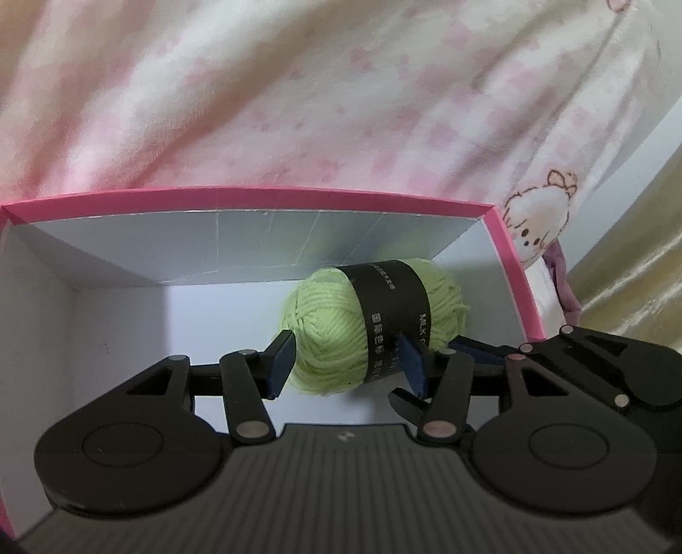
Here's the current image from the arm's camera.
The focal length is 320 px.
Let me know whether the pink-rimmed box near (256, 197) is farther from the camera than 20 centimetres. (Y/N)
N
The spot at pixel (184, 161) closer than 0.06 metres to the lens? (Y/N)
N
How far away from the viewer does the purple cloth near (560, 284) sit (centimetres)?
approximately 30.2 centimetres
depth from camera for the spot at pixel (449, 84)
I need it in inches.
approximately 5.1 inches
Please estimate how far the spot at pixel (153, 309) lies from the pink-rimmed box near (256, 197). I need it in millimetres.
approximately 116 millimetres
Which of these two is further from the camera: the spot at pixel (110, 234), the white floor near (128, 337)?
the white floor near (128, 337)
